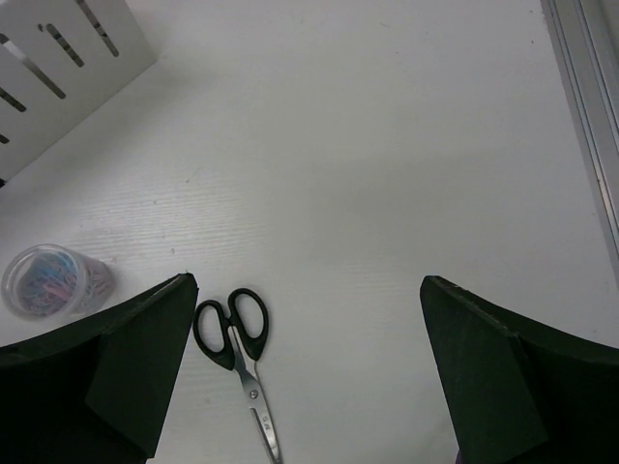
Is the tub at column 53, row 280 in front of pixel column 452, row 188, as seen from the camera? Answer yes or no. Yes.
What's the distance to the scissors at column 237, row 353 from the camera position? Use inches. 12.5 inches.
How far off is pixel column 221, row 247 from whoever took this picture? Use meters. 0.344 meters.
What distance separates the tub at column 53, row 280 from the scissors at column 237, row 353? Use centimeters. 15.5 centimeters.
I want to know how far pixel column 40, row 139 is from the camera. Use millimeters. 351 millimeters.
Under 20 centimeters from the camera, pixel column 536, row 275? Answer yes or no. No.
